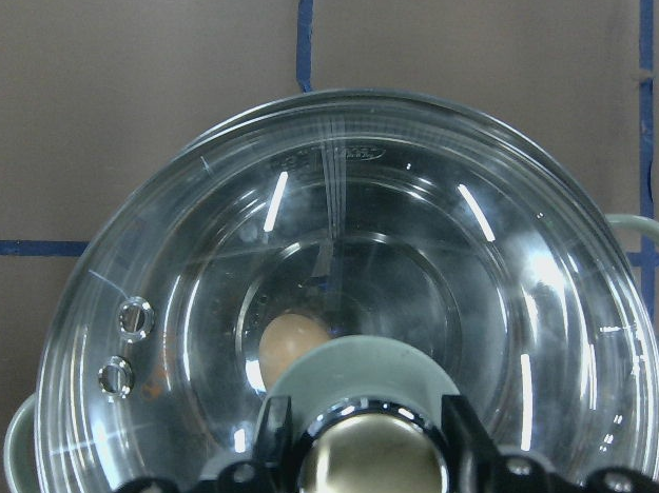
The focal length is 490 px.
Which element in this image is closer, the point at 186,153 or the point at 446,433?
the point at 446,433

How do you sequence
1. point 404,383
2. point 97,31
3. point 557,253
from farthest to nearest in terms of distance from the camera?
point 97,31, point 557,253, point 404,383

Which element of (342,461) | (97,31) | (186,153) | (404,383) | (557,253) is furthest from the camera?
(97,31)

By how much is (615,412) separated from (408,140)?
0.146m

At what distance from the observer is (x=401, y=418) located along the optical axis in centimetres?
13.5

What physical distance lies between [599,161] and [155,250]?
0.978ft

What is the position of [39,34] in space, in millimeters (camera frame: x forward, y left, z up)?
(327, 195, 143)

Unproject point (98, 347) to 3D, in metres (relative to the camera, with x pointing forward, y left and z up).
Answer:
(0.201, 0.094, -0.041)

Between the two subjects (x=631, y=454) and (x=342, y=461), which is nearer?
(x=342, y=461)

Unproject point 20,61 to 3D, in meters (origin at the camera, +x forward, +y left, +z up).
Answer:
(0.326, 0.207, 0.124)

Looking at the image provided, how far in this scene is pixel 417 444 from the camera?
13.2cm

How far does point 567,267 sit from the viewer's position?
0.728ft

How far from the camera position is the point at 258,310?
29.1 centimetres

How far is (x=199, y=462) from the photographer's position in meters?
0.254

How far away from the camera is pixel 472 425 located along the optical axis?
0.438 ft

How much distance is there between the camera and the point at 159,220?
0.202 m

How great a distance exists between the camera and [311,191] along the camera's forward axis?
0.257 m

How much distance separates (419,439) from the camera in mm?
133

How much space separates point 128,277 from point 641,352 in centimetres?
21.5

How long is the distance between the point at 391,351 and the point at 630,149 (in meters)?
0.278

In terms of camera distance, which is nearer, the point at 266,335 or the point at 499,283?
the point at 499,283

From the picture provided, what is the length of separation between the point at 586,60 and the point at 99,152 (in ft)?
1.115

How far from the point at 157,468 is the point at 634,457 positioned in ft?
0.672
